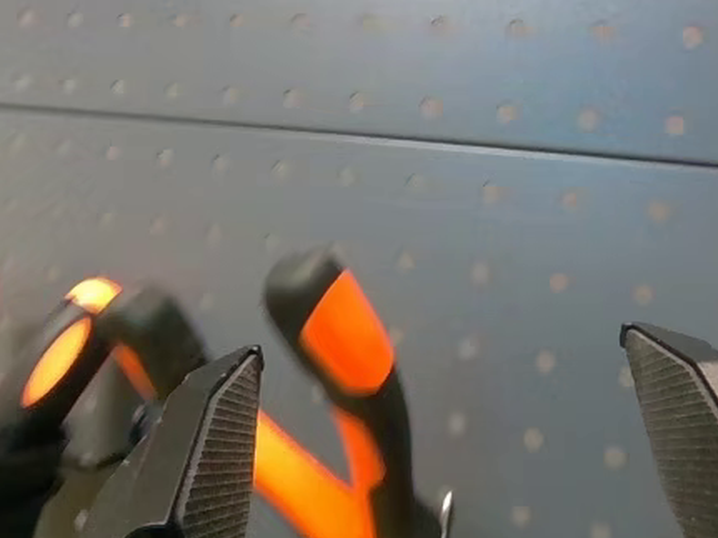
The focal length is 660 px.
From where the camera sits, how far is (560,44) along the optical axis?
0.696 feet

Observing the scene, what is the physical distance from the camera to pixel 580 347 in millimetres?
203

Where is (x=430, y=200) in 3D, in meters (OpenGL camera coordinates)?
(0.025, 0.023, -0.224)

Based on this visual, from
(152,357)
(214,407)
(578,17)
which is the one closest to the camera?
(214,407)

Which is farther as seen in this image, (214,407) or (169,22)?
(169,22)

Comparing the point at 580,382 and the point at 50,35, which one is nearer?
the point at 580,382

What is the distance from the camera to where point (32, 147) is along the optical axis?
0.955 feet

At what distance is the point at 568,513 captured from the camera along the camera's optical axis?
0.645 ft

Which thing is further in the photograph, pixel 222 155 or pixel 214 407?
pixel 222 155

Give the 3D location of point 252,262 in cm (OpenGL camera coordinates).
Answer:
(-3.9, 0.2, -24.5)

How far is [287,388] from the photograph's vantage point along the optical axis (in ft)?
0.763

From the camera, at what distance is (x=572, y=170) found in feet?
0.680

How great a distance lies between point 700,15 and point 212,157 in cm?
17.2

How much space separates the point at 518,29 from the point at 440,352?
0.110 metres

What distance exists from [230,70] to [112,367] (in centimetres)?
11.7

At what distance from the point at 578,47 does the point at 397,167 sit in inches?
2.76

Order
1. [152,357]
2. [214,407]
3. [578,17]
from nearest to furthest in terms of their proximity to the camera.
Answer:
[214,407]
[152,357]
[578,17]

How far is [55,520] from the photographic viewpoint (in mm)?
241

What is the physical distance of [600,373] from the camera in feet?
0.656

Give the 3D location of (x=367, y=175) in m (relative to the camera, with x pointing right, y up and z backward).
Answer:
(0.003, 0.032, -0.233)

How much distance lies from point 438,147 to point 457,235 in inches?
1.21

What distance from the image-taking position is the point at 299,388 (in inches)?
9.10

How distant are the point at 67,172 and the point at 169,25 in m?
0.073
